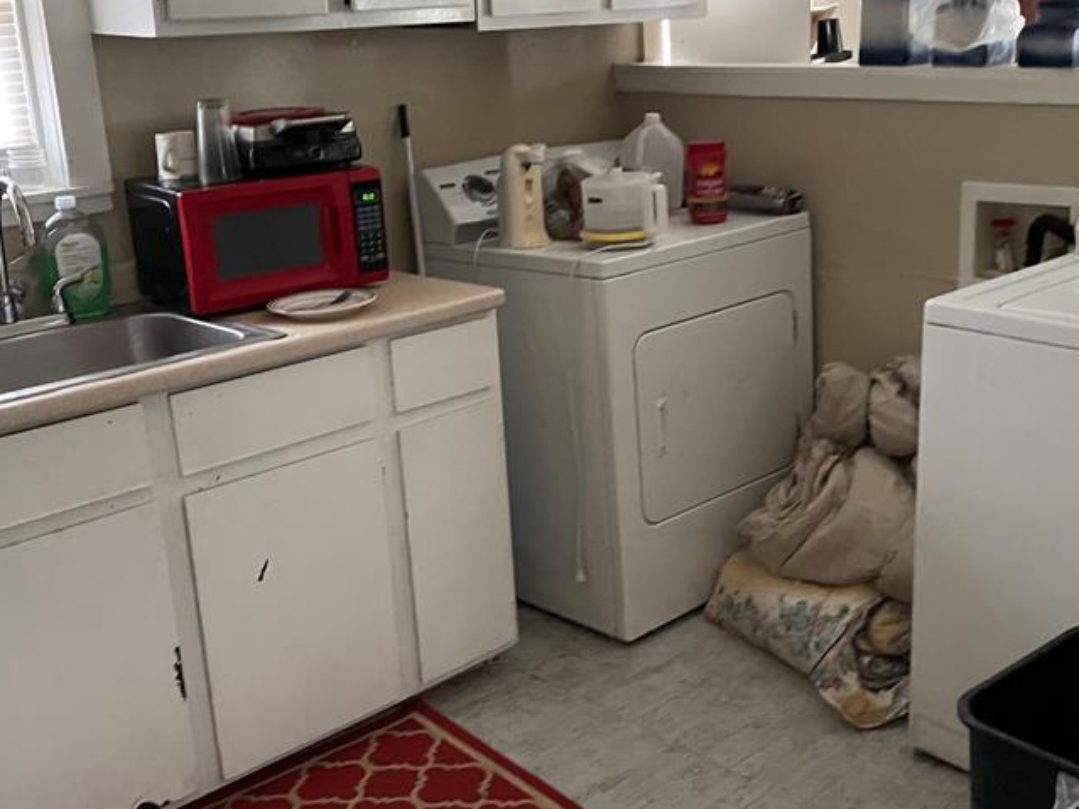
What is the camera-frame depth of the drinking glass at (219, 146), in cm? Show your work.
Edges: (212, 97), (219, 184)
True span across the line of sight ≈ 18.1 cm
Span in pixels = √((219 − 212)² + (184 − 97)²) = 87 px
Focal length ≈ 1300 px
Depth = focal length × true span ÷ span in pixels = 1300 × 18.1 ÷ 87 = 270.5 cm
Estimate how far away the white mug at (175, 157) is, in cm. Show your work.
Edges: (175, 130), (175, 184)
True span across the line of sight ≈ 11.3 cm
Span in pixels = 184 − 130 = 54 px
Depth = focal length × true span ÷ span in pixels = 1300 × 11.3 ÷ 54 = 272.0 cm
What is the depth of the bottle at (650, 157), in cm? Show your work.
Edges: (618, 145), (682, 204)
True span across the line of sight ≈ 23.4 cm
Span in pixels = √((682 − 618)² + (204 − 145)²) = 87 px
Depth = focal length × true span ÷ span in pixels = 1300 × 23.4 ÷ 87 = 349.7 cm
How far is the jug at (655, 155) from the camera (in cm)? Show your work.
Edges: (619, 143), (683, 198)
True span across the line of sight ≈ 22.7 cm
Span in pixels = √((683 − 619)² + (198 − 143)²) = 84 px
Depth = focal length × true span ÷ span in pixels = 1300 × 22.7 ÷ 84 = 351.3 cm
